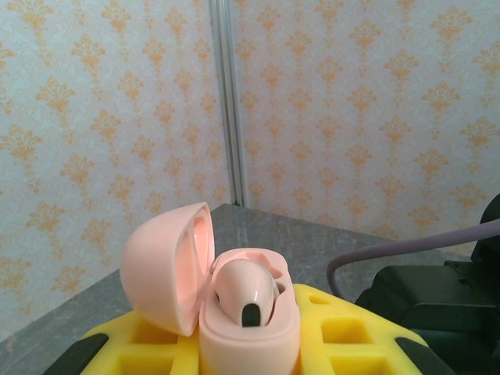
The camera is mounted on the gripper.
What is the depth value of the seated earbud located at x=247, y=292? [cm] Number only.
6
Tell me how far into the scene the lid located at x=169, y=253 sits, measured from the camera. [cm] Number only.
6
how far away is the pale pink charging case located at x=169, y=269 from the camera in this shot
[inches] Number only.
2
